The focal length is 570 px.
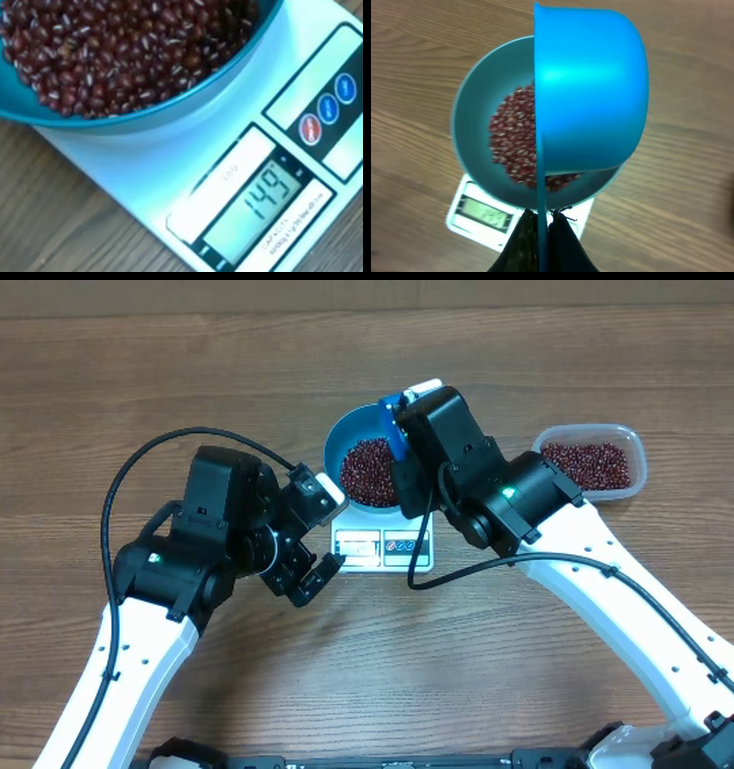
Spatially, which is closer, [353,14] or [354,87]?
[354,87]

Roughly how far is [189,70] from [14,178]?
0.390 feet

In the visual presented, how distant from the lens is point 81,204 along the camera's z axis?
30.5cm

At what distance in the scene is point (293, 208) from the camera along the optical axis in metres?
0.273

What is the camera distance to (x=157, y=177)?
0.282 meters

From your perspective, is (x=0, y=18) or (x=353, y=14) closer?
(x=0, y=18)

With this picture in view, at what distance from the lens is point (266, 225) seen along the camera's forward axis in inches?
10.75

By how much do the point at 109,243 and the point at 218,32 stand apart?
4.77 inches

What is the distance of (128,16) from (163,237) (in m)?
0.105

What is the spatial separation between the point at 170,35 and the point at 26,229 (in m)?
0.128

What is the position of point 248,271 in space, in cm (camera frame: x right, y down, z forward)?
(3.2, 6.5, 26.7)

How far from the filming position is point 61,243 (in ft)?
0.986

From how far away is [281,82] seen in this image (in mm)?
288

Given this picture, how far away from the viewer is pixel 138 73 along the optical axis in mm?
262

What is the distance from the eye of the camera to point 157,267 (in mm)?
290

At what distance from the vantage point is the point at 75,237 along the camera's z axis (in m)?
0.300

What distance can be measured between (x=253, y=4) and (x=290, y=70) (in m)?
0.041

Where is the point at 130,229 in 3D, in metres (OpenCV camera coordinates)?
(-0.026, 0.049, 0.298)

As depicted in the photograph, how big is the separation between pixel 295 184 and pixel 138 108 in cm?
8.5

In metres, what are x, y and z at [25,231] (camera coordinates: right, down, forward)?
(-0.081, 0.050, 0.305)
